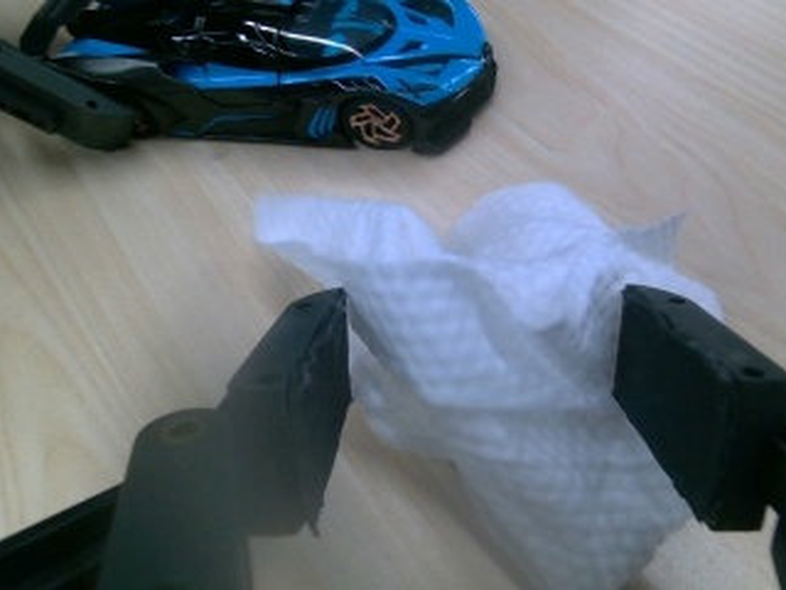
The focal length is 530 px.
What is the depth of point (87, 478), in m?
0.130
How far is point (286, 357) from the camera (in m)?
0.073
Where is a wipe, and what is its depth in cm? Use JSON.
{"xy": [485, 306], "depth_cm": 9.1}
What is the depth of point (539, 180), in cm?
16.3
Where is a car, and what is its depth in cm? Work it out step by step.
Position in the image: (318, 72)
Opposite edges: (70, 76), (494, 76)
Size in pixels = 494 − 70 = 424 px
Physical size ≈ 13.5 cm
Distance from the camera = focal length × physical size ÷ size in pixels = 530 × 13.5 ÷ 424 = 16.9 cm
